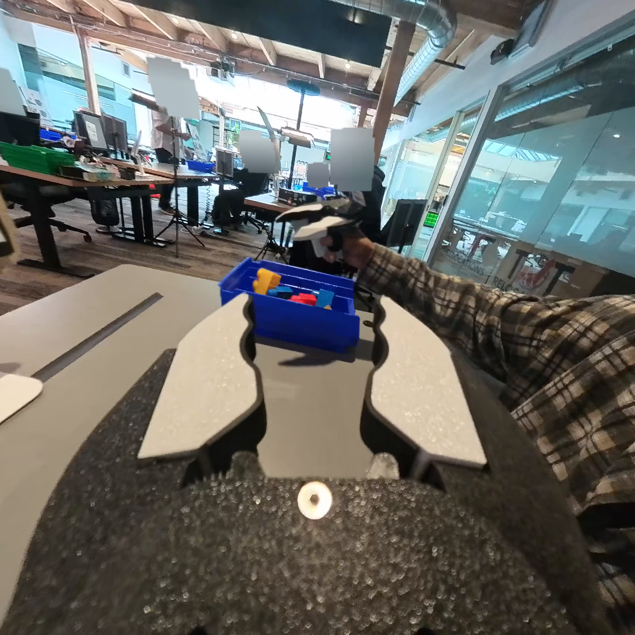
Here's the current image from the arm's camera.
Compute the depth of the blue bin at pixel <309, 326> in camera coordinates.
~541 mm
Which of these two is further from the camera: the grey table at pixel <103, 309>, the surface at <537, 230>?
The surface at <537, 230>
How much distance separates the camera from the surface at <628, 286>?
~1604 mm
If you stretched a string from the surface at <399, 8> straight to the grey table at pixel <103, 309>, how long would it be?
~3887 mm
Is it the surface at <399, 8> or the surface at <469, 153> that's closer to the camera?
The surface at <399, 8>
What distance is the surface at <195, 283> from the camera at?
~720 mm
